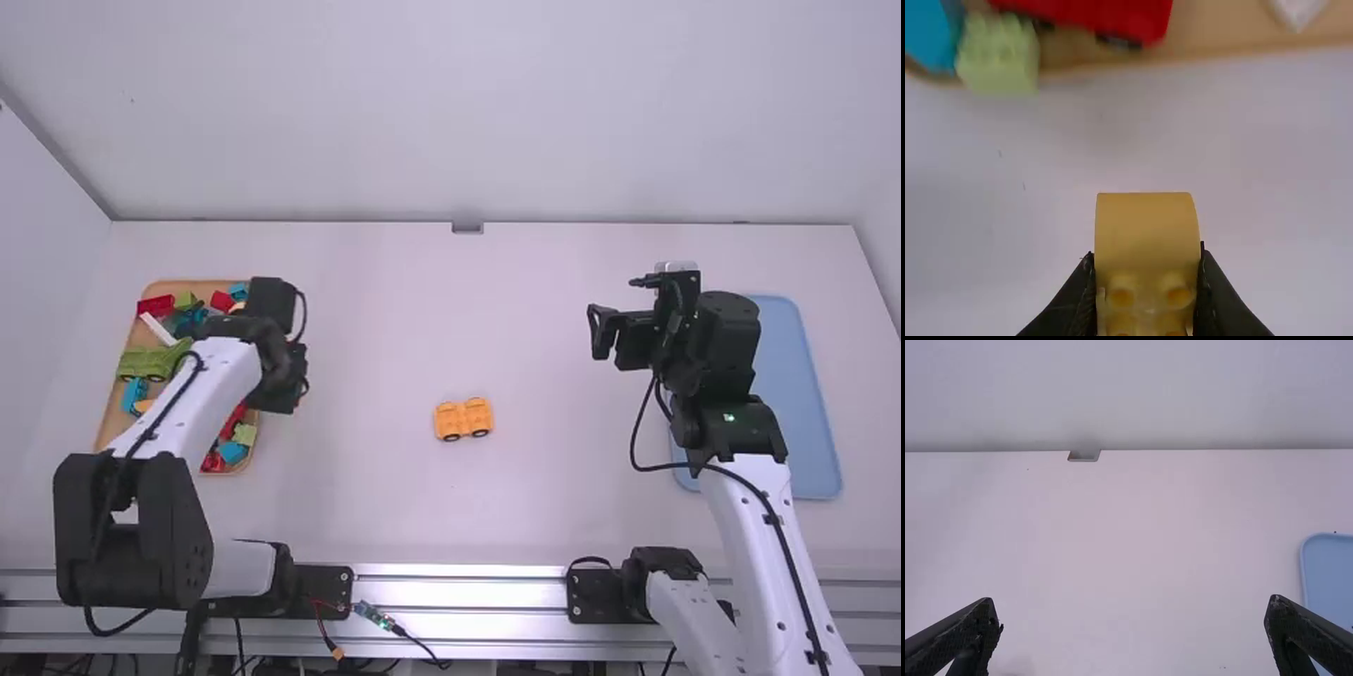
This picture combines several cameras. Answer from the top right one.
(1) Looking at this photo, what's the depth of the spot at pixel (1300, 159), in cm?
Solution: 20.7 centimetres
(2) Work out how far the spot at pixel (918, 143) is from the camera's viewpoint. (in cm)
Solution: 16.4 centimetres
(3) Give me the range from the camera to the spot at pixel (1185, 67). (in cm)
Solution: 17.5 centimetres
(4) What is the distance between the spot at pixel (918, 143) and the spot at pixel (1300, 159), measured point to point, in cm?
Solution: 26.2 centimetres
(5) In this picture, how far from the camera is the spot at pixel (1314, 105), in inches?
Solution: 7.7 inches
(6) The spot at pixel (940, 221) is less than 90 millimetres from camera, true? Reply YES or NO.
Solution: NO
